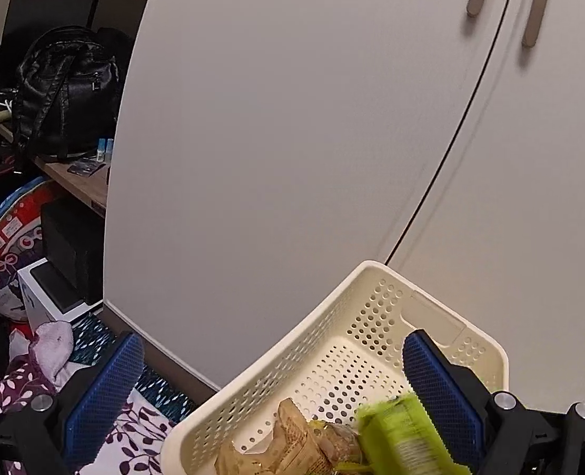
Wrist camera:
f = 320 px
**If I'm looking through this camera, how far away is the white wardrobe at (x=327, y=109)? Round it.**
13in.

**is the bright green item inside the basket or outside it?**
the bright green item is inside the basket.

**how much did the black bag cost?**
can't tell from the photo

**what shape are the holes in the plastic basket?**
the holes are small and round.

